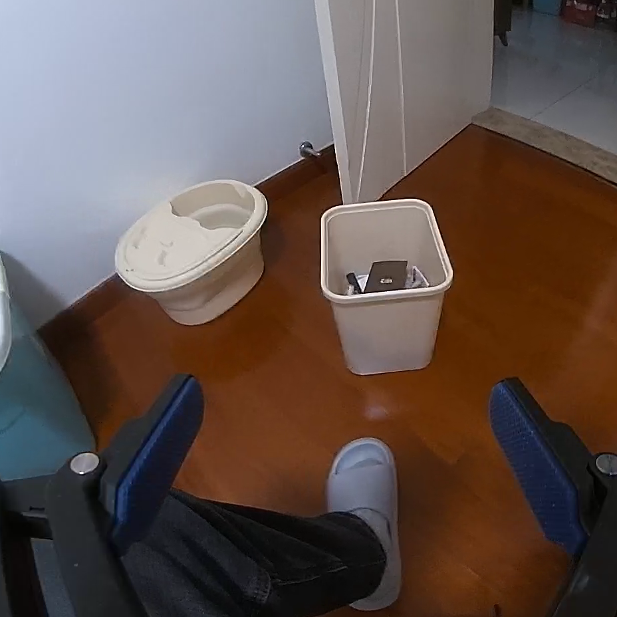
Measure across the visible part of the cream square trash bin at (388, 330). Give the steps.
True span ≈ 32.7 cm
Edge pixels: (378, 202), (396, 371)
Span in pixels = sqrt((396 - 378)^2 + (371 - 202)^2) = 170 px
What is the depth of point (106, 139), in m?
0.789
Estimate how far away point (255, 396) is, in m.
0.780
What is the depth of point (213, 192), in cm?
100.3
